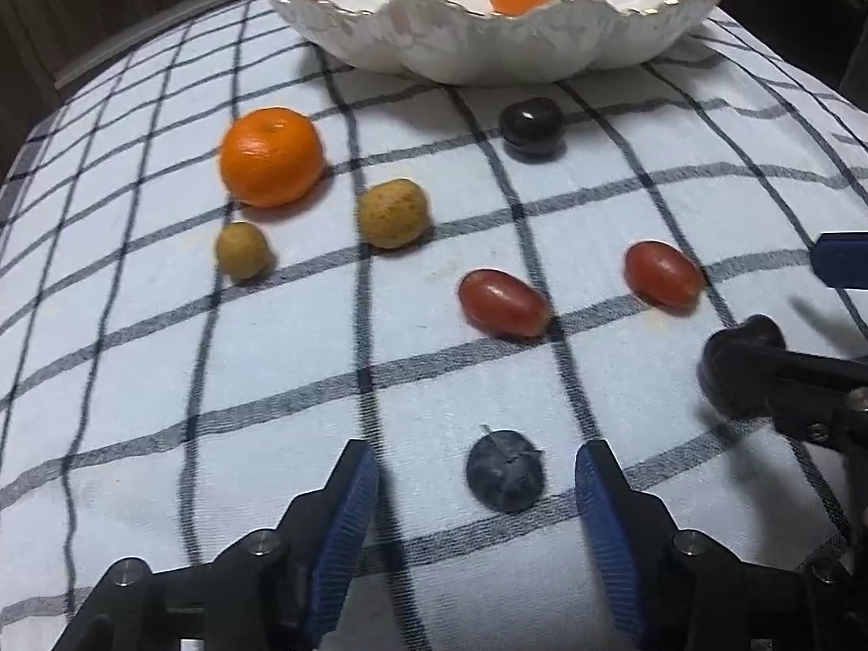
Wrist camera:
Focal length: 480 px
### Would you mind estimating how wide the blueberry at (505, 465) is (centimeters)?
2.0

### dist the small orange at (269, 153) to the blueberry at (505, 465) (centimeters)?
14.7

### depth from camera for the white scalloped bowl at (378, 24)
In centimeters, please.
17.4

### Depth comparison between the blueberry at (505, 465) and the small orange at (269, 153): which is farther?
small orange

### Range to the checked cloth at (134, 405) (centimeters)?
14.4

